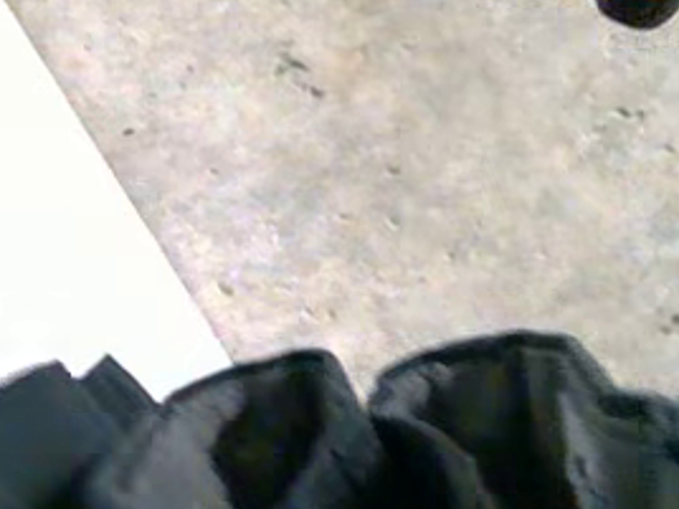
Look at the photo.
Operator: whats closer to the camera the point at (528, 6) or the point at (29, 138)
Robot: point at (29, 138)
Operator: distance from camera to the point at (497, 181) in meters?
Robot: 0.506
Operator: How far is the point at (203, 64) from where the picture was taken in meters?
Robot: 0.490
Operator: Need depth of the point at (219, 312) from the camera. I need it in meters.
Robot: 0.525
